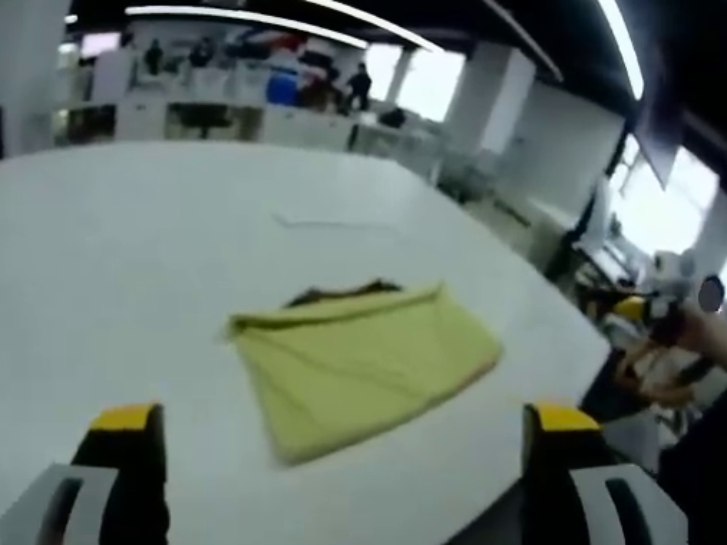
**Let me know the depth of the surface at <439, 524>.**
220 millimetres.

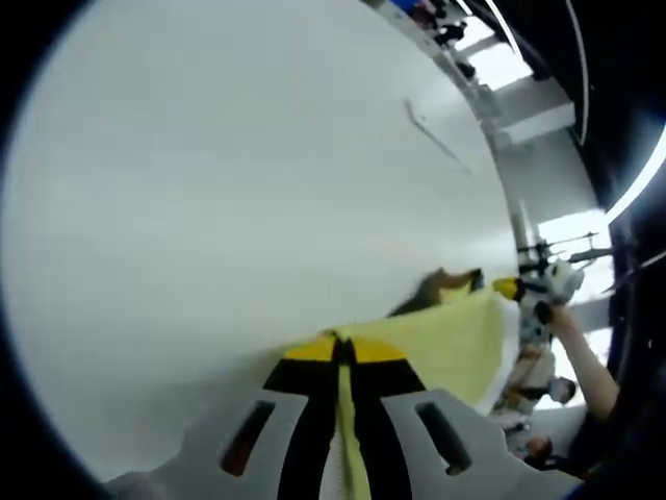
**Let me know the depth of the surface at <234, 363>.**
88 millimetres.

